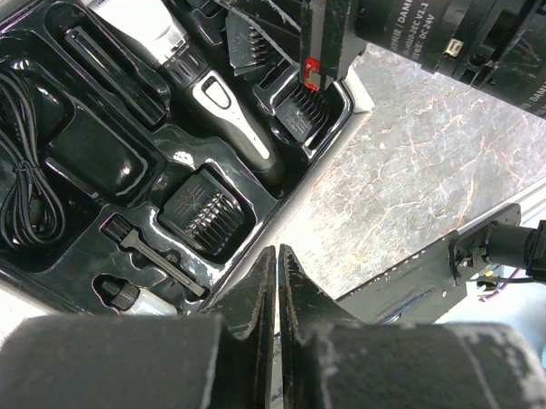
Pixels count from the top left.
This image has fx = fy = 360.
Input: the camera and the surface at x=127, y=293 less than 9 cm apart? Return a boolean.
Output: false
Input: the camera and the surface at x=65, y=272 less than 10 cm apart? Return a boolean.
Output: false
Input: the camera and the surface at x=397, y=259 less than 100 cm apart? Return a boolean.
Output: true
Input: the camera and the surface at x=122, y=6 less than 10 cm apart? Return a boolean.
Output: false
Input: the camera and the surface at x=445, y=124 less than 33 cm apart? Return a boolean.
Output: false
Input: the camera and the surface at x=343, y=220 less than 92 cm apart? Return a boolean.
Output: true
